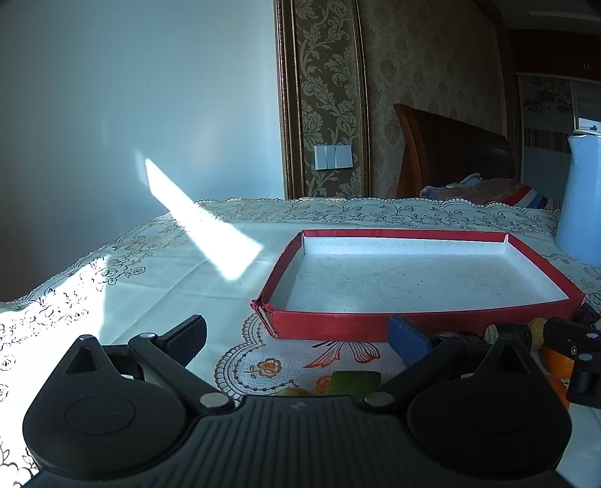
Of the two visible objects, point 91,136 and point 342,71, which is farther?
point 342,71

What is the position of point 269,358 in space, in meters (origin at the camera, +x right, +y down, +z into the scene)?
(-0.021, 0.083, 0.204)

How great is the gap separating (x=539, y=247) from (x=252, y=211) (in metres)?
0.605

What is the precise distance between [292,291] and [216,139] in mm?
711

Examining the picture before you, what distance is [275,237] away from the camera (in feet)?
1.516

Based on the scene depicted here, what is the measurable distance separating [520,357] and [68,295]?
0.451 meters

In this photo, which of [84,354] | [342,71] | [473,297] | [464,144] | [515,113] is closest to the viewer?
[84,354]

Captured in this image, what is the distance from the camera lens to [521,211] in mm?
544

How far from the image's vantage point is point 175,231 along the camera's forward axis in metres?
0.523

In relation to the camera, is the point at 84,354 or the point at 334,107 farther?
the point at 334,107

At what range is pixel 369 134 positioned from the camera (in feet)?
3.493

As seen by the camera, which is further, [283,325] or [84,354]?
[283,325]

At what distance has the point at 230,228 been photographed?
517 millimetres

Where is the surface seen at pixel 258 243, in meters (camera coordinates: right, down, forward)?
(-0.059, -0.011, 0.435)

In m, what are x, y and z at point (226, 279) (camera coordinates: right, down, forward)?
(-0.083, 0.035, 0.325)

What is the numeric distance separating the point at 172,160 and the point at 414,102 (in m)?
1.203

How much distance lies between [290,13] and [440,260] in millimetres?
961

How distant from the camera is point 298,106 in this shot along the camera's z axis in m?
0.868

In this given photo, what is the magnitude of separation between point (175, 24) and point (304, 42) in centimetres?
45.4

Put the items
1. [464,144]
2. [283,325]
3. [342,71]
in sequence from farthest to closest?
[464,144], [342,71], [283,325]

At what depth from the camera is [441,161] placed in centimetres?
126.5

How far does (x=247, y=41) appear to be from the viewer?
0.746 m

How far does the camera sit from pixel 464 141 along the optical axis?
142.9cm
